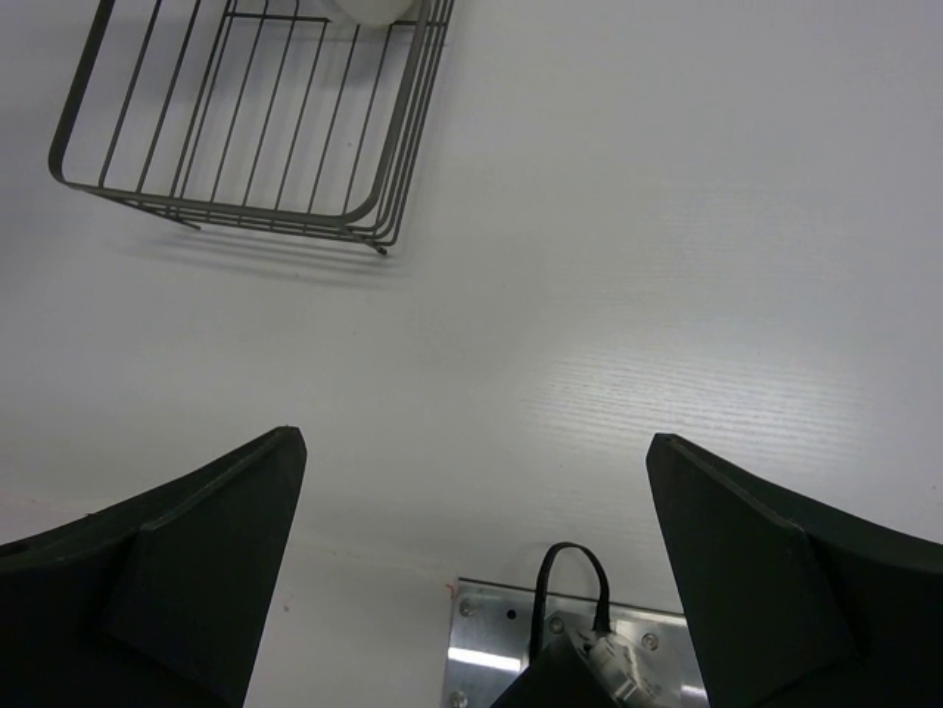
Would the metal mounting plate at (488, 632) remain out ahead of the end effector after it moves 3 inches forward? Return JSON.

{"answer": false}

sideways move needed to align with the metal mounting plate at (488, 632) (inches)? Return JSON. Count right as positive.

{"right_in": 0.3}

